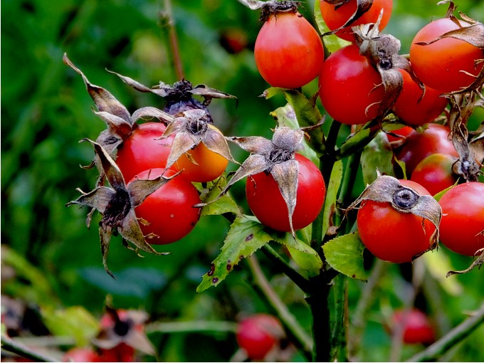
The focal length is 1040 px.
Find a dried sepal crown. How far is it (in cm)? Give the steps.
Pixel: (117, 203)
Opposite edges: (100, 144), (113, 276)
Apparent span = √((113 − 100)² + (276 − 144)²) = 133 px
Real span ≈ 3.2 cm
Depth = focal length × real span ÷ apparent span = 1040 × 3.2 ÷ 133 = 25.0 cm
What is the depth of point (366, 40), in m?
0.25
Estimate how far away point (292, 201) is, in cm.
24.5
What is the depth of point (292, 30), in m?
0.26
